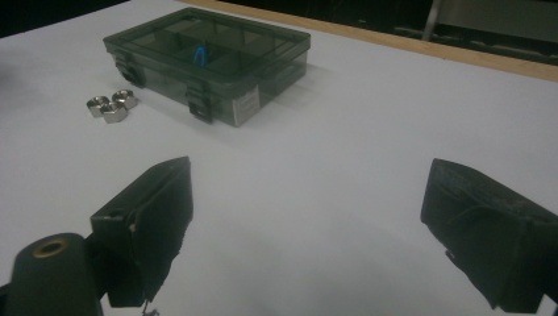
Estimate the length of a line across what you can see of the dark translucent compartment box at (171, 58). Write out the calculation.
Actual size ≈ 21.4 cm
Opposite edges: (105, 43), (291, 85)
Apparent size = √((291 − 105)² + (85 − 43)²) = 191 px
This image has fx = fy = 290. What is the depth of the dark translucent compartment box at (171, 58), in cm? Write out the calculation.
Distance from the camera = focal length × actual size / apparent size = 290 × 21.4 / 191 = 32.5 cm
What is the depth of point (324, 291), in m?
0.159
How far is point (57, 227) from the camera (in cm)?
19.4
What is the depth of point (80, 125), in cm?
27.9
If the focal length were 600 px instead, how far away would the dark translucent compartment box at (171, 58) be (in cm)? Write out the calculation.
Distance from the camera = focal length × actual size / apparent size = 600 × 21.4 / 191 = 67.2 cm
